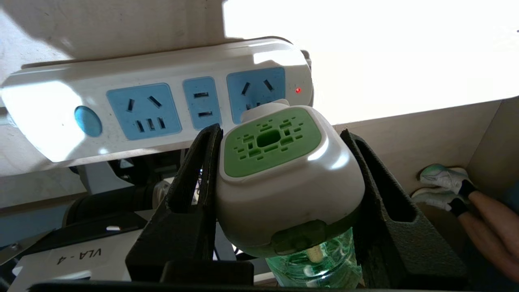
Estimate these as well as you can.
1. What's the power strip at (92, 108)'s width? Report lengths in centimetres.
The power strip at (92, 108) is approximately 5.7 centimetres in width.
